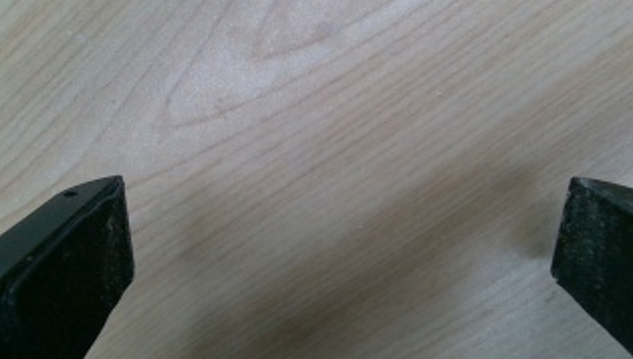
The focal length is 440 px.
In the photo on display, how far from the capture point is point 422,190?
0.103 m

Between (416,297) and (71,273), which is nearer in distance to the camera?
(71,273)

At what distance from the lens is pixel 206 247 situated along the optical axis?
109mm

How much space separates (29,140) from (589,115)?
0.135m

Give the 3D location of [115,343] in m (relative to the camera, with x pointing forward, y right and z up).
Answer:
(0.114, -0.054, -0.044)

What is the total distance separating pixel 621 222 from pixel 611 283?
0.011 m

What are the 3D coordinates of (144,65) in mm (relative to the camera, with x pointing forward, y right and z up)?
(106, -42, 28)

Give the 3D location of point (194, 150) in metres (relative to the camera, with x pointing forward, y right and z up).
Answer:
(0.107, -0.030, 0.007)

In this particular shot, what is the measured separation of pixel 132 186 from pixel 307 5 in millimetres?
62

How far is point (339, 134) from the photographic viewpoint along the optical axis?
10.3 centimetres

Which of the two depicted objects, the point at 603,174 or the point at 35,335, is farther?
the point at 603,174

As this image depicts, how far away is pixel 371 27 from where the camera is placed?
10.0cm

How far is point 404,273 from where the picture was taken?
0.344 feet

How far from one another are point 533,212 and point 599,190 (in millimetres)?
25

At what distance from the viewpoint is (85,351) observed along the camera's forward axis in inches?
2.85

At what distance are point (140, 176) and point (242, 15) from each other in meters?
0.047

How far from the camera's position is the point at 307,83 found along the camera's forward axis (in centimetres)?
10.3

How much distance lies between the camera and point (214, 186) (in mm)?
107

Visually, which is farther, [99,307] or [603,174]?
[603,174]

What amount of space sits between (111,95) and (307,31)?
0.168 ft

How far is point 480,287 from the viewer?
0.340 feet
